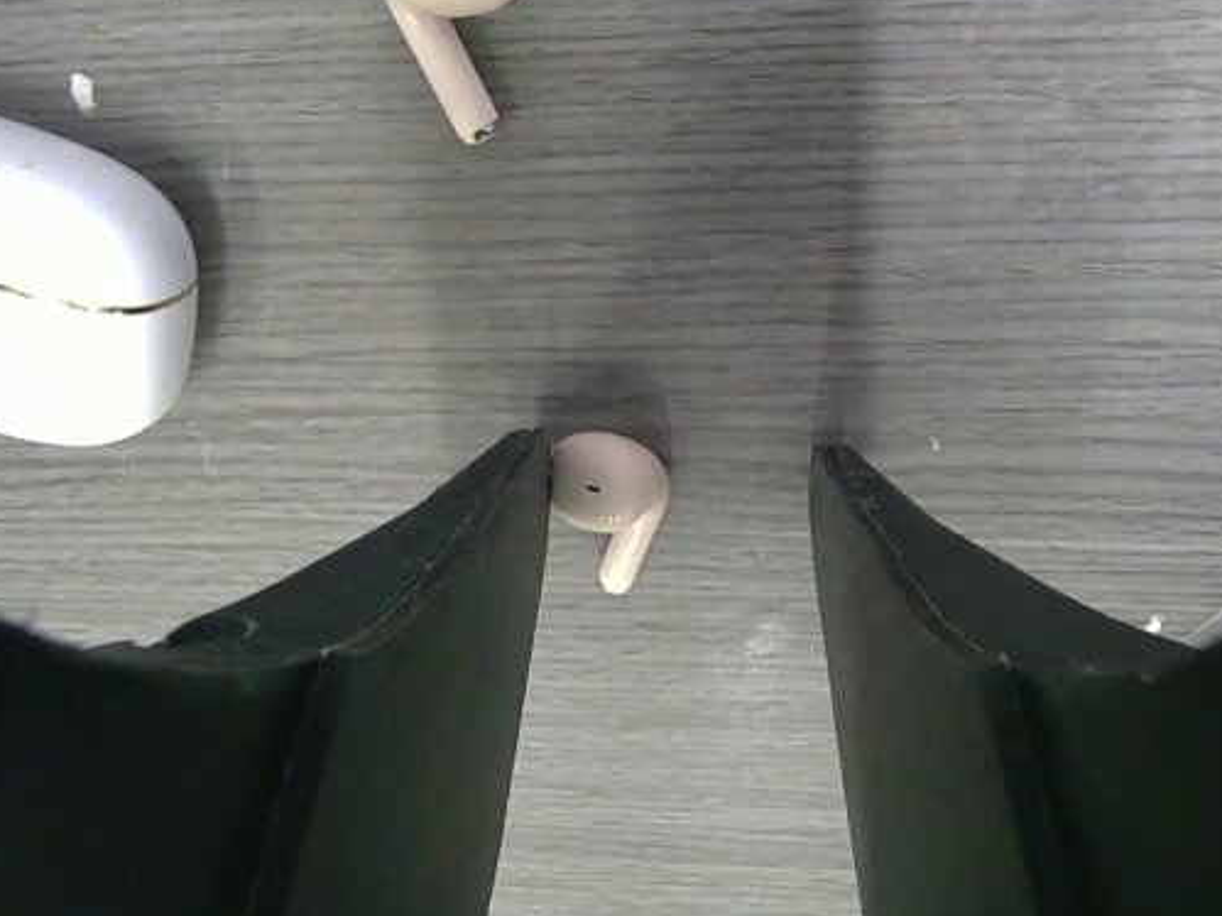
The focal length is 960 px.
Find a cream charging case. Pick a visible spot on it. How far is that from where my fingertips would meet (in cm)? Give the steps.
Where the fingertips would meet: pixel (676, 472), depth ~ 14.9 cm
Cream charging case: pixel (50, 260), depth ~ 12.2 cm
Ahead = object depth - fingertip depth = 12.2 - 14.9 = -2.7 cm
Right of the fingertips ~ -8.0 cm
Down from the fingertips ~ -3.0 cm
Total distance = sqrt(ahead**2 + right**2 + down**2) = sqrt((-2.7)**2 + (-8.0)**2 + (-3.0)**2) = 9.0 cm
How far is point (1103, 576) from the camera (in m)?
0.156
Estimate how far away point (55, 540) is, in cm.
17.3
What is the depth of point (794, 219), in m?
0.133
